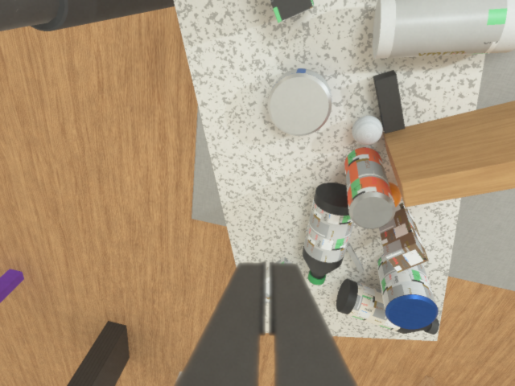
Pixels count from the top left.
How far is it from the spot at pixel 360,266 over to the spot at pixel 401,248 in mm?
154 mm
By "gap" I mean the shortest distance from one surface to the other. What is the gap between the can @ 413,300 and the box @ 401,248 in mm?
39 mm
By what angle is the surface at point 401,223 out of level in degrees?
90°
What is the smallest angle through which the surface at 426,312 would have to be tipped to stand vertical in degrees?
90°
